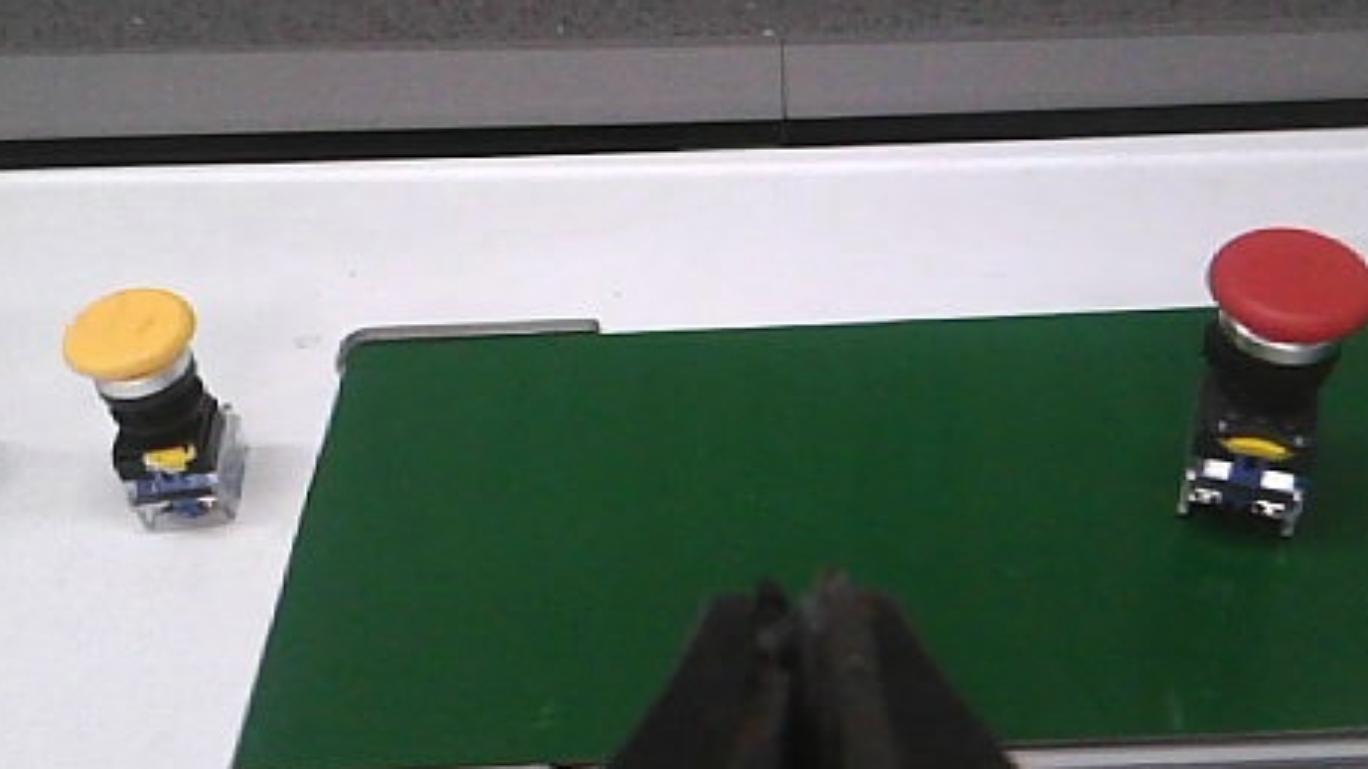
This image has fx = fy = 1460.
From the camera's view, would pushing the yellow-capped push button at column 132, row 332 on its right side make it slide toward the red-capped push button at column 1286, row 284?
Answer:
no
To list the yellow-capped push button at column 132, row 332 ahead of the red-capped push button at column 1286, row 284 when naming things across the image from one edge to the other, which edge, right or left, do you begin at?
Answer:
left
